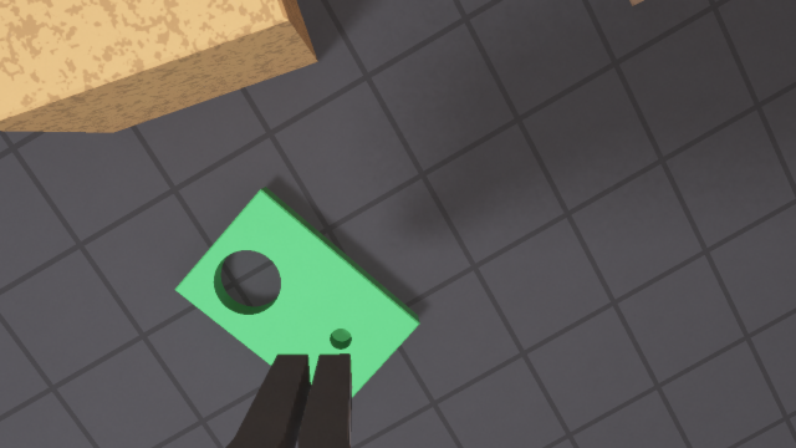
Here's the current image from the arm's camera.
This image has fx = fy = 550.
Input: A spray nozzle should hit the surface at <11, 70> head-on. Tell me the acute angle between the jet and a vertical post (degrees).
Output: 0
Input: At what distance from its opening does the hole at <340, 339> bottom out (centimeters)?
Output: 0.7
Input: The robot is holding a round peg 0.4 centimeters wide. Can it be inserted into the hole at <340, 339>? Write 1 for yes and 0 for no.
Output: 1
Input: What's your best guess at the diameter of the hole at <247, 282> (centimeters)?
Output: 2.2
